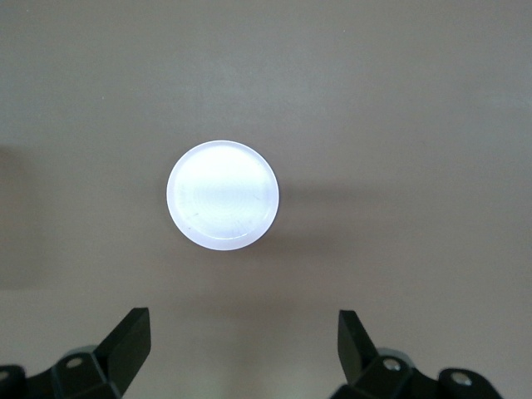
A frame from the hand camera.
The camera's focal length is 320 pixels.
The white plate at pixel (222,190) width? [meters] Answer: 0.184
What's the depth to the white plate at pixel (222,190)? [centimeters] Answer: 54.0
